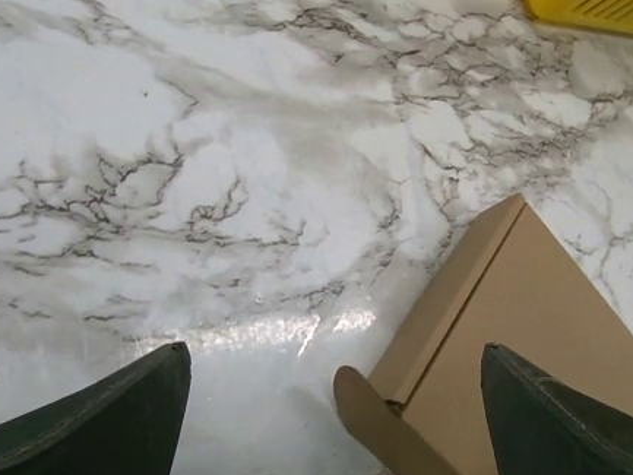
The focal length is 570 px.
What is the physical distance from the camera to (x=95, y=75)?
8.68 inches

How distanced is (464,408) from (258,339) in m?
0.084

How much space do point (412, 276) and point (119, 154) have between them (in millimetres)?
136

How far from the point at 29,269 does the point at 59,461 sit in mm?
115

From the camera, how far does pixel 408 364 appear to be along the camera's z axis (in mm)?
216

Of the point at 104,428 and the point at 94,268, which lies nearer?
the point at 104,428

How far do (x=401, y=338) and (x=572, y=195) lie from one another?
18.2 cm

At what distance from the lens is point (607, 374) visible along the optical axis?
27.1cm

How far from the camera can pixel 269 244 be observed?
23.3 centimetres

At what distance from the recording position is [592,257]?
34.4 centimetres

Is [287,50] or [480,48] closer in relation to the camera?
[287,50]

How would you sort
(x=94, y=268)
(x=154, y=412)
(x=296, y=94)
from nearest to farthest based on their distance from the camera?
(x=154, y=412) < (x=94, y=268) < (x=296, y=94)

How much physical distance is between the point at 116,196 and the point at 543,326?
7.48 inches

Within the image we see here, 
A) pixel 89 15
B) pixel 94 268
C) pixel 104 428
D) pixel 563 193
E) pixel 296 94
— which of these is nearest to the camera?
pixel 104 428

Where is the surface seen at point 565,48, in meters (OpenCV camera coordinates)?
(0.177, -0.134, 0.405)

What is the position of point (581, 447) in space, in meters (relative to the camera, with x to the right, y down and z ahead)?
(0.040, 0.031, 0.081)

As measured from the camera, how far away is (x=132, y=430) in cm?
11.3

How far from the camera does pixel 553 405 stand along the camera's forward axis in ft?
0.315

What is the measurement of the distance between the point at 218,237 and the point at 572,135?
0.874ft

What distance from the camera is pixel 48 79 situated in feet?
0.693

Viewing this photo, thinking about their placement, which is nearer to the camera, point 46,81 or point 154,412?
point 154,412

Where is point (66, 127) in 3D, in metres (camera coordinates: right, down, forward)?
(-0.086, -0.038, 0.208)

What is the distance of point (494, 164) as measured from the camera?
0.323m
